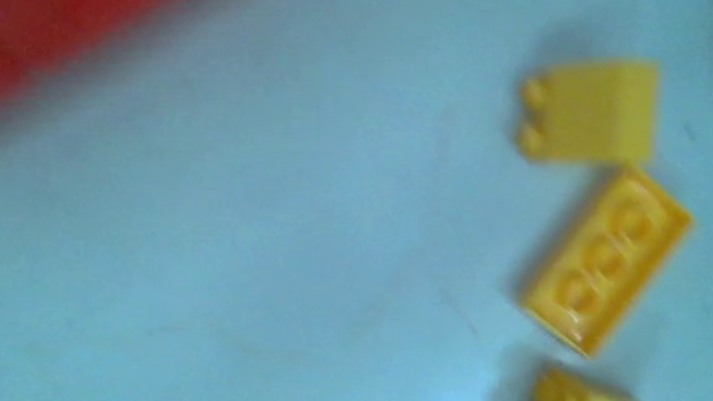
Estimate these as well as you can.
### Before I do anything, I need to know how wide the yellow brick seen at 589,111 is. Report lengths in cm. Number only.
4.1

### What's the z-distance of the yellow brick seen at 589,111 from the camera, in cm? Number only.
18.7

